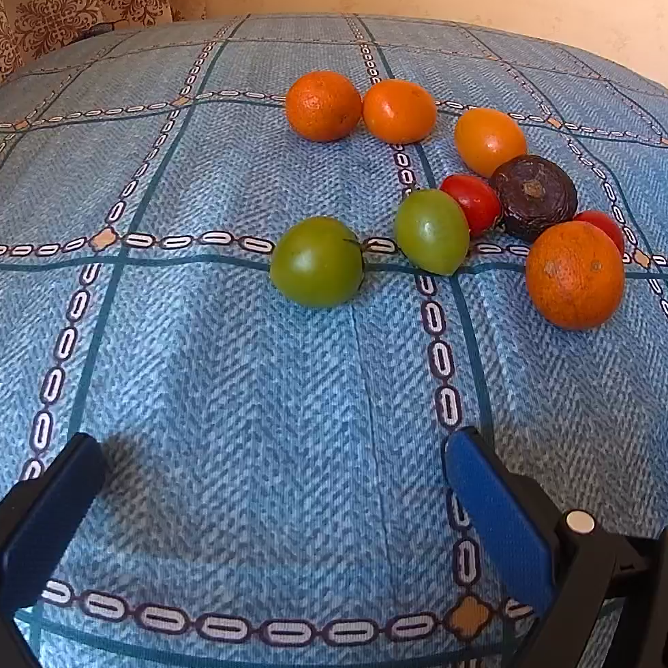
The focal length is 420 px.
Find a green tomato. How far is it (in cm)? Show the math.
Location: (317, 269)
Edges: (271, 262), (362, 262)
Size in pixels = 362 − 271 = 91 px
Real size ≈ 2.8 cm
Distance = focal length × real size ÷ size in pixels = 420 × 2.8 ÷ 91 = 12.9 cm
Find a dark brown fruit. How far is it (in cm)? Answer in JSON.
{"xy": [537, 195], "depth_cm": 14.3}
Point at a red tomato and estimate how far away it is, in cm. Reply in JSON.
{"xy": [476, 198], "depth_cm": 14.3}
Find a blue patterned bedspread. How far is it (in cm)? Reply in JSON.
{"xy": [276, 568], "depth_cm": 9.2}
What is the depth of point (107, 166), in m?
0.199
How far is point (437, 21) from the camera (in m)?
0.377
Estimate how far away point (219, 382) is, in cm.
12.4
